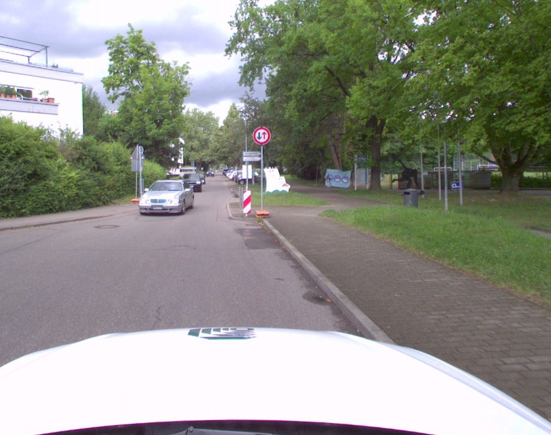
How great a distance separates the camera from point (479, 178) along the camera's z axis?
3843 centimetres

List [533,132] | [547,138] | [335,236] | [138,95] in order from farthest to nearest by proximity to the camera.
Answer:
1. [138,95]
2. [533,132]
3. [547,138]
4. [335,236]

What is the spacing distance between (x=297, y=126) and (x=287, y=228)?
19.5 metres

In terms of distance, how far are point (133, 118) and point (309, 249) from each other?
3141 cm

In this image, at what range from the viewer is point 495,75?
15.0 meters

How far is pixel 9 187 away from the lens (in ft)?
40.2

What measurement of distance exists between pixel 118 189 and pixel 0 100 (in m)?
7.77

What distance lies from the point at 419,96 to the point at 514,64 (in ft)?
11.2

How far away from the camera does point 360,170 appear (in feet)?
111

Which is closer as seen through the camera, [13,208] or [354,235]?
[354,235]

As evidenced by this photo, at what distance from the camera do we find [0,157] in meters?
11.9

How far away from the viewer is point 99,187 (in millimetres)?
17069

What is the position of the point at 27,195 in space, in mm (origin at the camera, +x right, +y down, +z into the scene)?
(-8775, -733, 13080)

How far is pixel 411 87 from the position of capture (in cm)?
1589

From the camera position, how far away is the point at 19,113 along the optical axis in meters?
19.6

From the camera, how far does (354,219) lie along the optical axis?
435 inches

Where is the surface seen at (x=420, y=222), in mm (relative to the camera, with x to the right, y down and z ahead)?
(2962, 50, 9184)

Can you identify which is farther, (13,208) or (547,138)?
(547,138)

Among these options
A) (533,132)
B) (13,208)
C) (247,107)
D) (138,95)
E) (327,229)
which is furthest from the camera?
(138,95)

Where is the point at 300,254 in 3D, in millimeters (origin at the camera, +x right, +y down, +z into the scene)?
(364, 617, 7365)

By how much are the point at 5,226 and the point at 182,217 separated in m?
5.56

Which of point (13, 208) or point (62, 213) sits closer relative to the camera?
point (13, 208)

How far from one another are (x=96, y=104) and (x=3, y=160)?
96.8 ft
